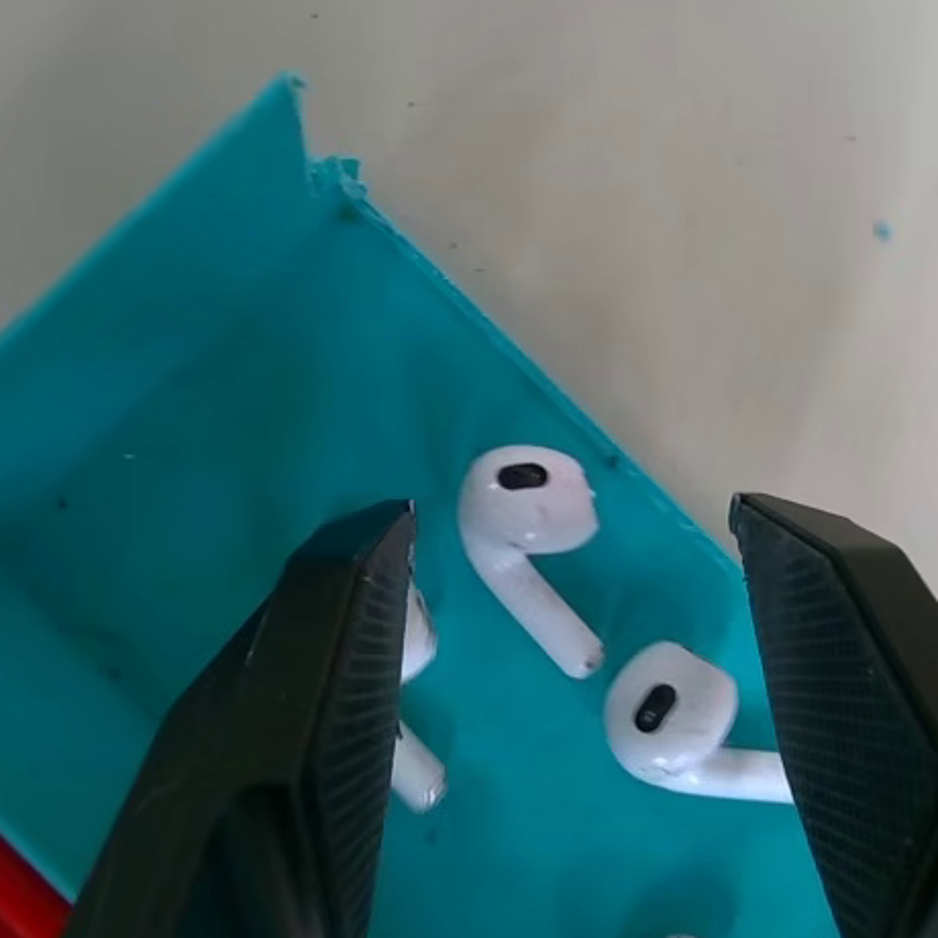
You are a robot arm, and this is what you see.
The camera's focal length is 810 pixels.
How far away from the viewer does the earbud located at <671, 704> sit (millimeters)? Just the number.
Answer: 106
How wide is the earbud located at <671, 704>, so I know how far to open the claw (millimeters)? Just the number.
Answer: 16
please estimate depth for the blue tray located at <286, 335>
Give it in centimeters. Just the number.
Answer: 11.0
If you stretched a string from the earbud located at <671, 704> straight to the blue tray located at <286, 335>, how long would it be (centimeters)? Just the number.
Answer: 7.1
